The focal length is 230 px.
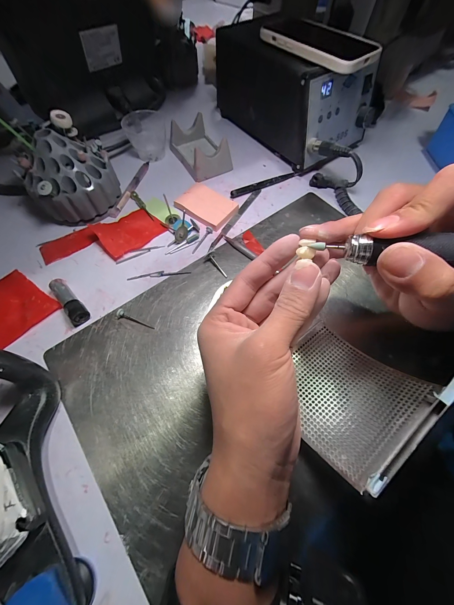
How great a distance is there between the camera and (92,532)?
175mm

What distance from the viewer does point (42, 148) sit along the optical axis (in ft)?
0.843

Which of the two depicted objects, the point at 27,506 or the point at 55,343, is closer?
the point at 27,506

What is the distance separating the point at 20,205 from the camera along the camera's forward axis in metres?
0.332

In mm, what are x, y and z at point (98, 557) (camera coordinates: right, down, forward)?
(-93, 184, 168)

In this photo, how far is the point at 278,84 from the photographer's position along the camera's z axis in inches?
12.69

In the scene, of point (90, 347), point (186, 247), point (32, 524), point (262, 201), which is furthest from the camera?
point (262, 201)

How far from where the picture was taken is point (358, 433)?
0.553 feet

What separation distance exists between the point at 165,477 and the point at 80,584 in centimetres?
7.2

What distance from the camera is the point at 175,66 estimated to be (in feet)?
1.542

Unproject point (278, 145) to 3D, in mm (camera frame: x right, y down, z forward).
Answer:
(82, -250, 369)

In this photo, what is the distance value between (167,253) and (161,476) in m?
0.232

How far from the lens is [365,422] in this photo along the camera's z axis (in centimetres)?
17.3

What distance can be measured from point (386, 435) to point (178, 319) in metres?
0.201

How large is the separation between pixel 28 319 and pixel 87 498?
0.596 feet

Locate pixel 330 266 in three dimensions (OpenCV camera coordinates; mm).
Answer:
(66, -23, 148)

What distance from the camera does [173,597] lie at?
0.368ft

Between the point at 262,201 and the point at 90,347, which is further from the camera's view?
the point at 262,201

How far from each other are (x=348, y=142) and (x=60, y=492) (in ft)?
1.847

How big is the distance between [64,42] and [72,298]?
37.7cm

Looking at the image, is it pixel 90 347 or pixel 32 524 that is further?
pixel 90 347

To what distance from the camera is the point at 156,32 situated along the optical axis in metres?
0.428

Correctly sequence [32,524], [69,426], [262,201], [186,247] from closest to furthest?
[32,524] < [69,426] < [186,247] < [262,201]
